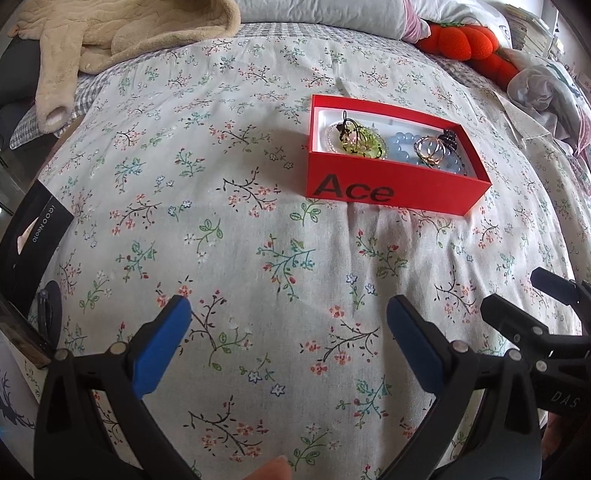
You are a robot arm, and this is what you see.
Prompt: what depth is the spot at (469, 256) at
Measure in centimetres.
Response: 18.9 centimetres.

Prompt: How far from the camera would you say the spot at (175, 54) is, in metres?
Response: 0.319 metres.

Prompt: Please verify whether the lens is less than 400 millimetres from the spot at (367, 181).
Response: Yes.

